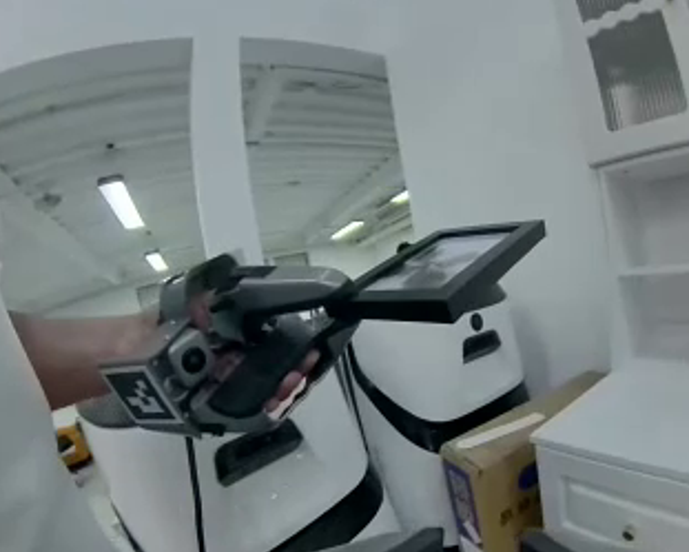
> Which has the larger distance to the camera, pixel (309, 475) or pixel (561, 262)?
pixel (561, 262)
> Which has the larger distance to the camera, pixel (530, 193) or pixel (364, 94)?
pixel (364, 94)
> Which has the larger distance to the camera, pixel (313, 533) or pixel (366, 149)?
pixel (366, 149)
